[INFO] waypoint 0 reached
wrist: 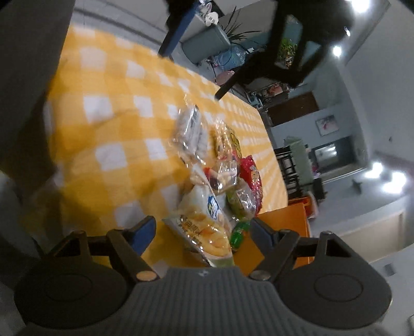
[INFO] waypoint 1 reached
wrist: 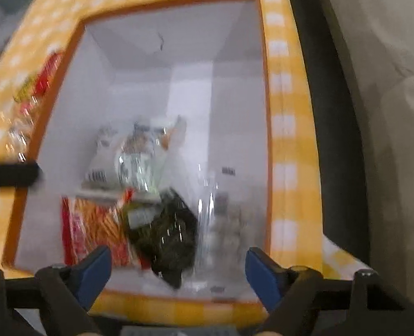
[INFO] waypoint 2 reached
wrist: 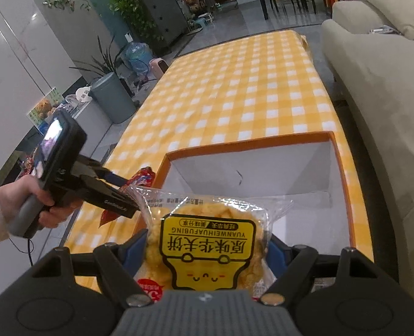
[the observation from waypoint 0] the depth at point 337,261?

2.2 inches

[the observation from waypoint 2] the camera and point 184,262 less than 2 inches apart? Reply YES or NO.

NO

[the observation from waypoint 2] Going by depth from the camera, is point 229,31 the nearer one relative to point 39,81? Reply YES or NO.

NO

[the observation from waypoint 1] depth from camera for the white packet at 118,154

12.1 inches

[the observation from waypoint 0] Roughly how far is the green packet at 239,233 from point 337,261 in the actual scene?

8.8 inches

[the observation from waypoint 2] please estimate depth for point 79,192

9.0 inches

